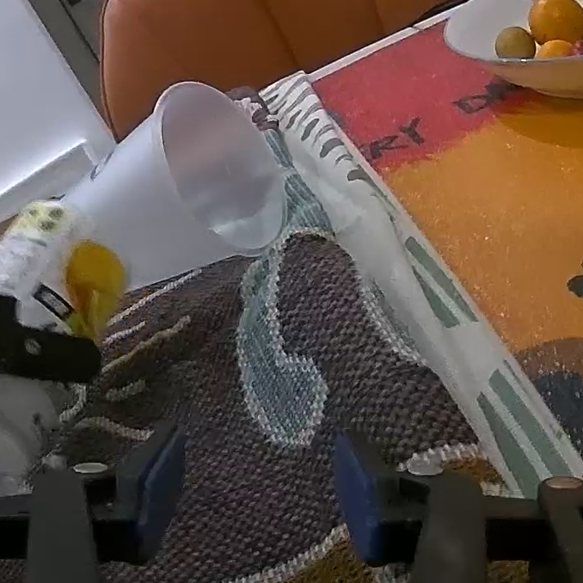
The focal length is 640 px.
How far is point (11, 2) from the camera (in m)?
1.505
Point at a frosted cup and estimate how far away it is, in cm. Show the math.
Location: (187, 192)
Edge pixels: (135, 130), (230, 256)
Size in pixels = √((230 - 135)² + (256 - 130)²) = 158 px
Real size ≈ 7.0 cm
Distance from the camera = focal length · real size / size in pixels = 640 · 7.0 / 158 = 28.4 cm
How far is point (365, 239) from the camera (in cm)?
25.5
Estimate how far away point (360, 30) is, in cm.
75.5
